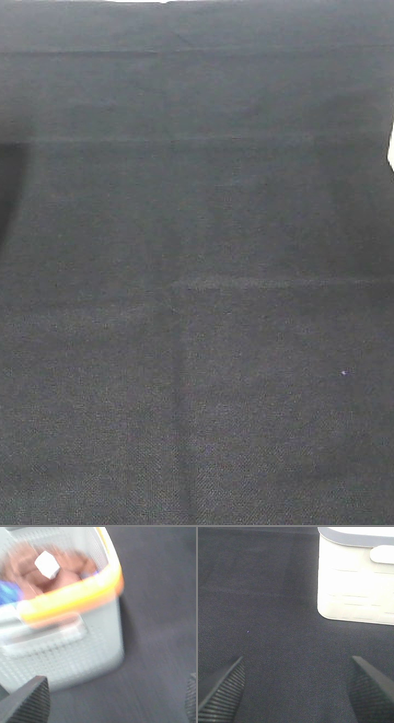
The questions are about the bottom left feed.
The width across the small white tag at (47, 564) works out to 52 mm.
From where the picture was taken, the towel at (28, 570) is about 472 mm away.
